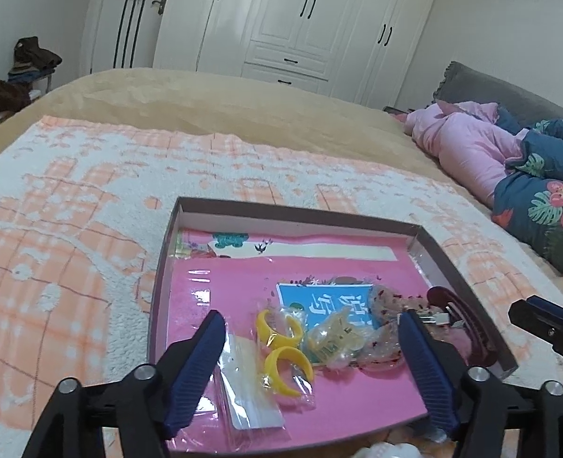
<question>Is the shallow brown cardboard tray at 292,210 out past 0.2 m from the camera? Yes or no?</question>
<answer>yes</answer>
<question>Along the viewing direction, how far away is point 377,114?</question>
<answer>152.4 cm</answer>
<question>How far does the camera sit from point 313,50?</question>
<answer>223.4 cm</answer>
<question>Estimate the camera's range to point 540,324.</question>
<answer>12.3 cm</answer>
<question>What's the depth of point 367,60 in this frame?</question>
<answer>235.3 cm</answer>
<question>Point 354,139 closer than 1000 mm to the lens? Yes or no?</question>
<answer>yes</answer>
